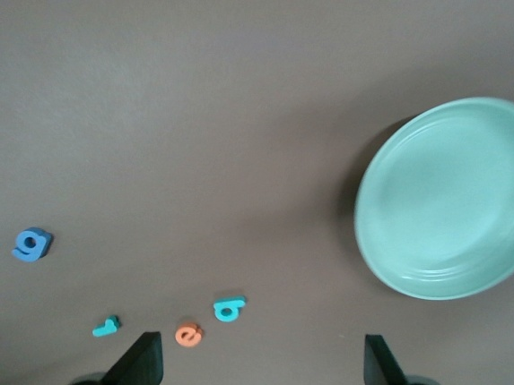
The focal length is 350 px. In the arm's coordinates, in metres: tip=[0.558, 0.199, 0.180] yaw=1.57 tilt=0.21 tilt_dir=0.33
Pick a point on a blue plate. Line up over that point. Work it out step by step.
Blue plate: pixel (459, 196)
Where the gripper would land: (262, 219)
Error right in the image ≈ 0.196 m
Error up in the image ≈ 0.018 m
Image right, in the arm's axes = (cos(yaw), sin(yaw)) = (cos(1.57), sin(1.57)) = (0.001, 1.000)
Image up, in the arm's axes = (-sin(yaw), cos(yaw)) = (-1.000, 0.001)
Move = error right × image right + error up × image up = 0.196 × (0.001, 1.000) + 0.018 × (-1.000, 0.001) = (-0.018, 0.196) m
New position = tip + move = (0.558, 0.199) + (-0.018, 0.196) = (0.540, 0.395) m
Length of the move = √((-0.018)² + 0.196²) = 0.197 m
Lined up before moving (within 0.02 m)? 0.197 ≥ 0.02, so no
